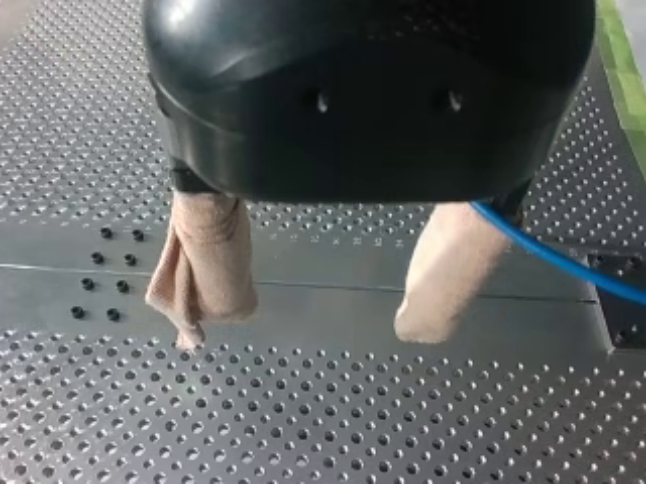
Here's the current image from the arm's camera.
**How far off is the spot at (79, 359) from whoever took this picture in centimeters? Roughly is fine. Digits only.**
49

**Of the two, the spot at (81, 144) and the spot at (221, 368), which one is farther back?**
spot at (81, 144)

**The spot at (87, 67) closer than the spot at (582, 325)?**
No.

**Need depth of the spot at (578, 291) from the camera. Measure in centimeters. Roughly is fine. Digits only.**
55

